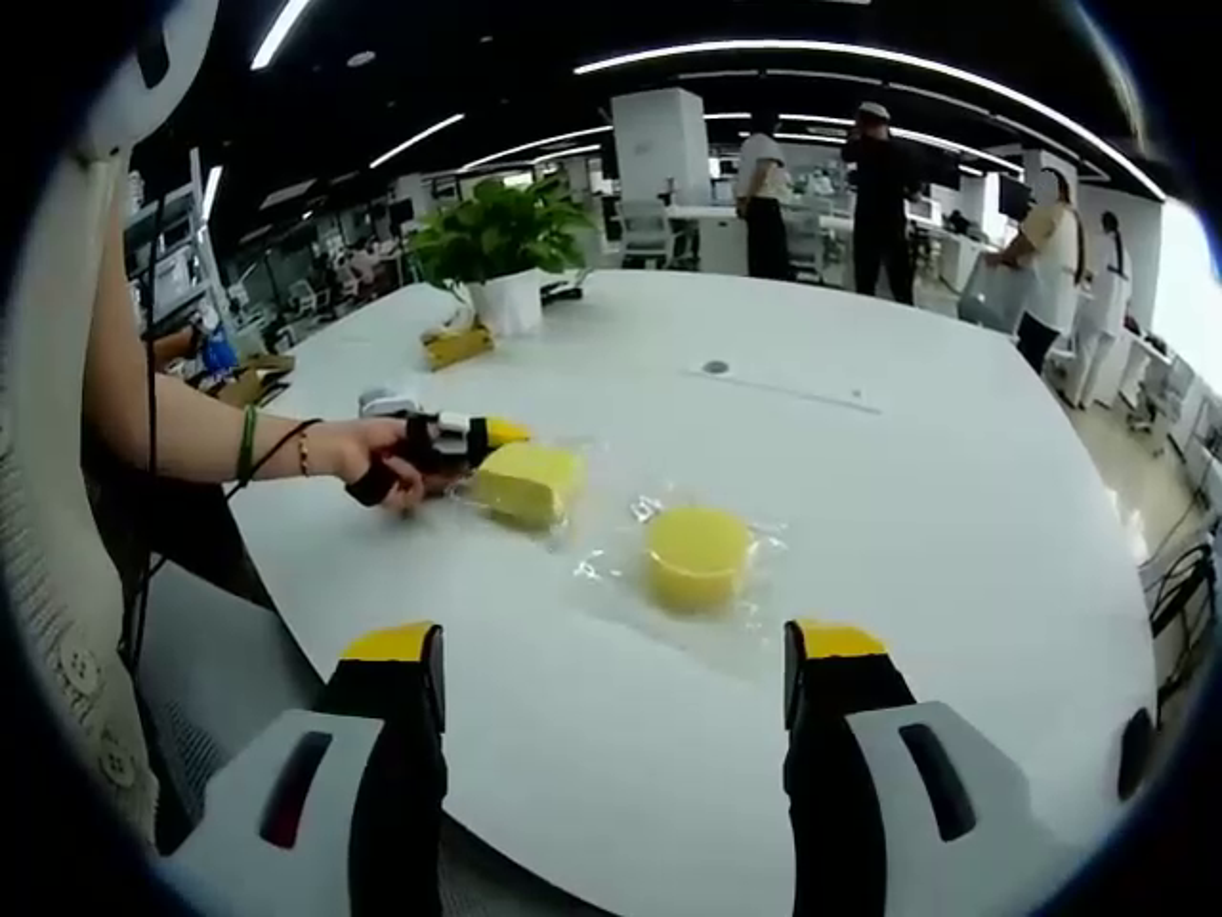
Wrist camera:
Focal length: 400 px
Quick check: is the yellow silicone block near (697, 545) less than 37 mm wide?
no
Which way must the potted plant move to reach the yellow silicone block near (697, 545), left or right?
right
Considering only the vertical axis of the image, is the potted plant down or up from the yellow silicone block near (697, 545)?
up
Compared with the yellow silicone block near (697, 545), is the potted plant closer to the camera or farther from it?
farther
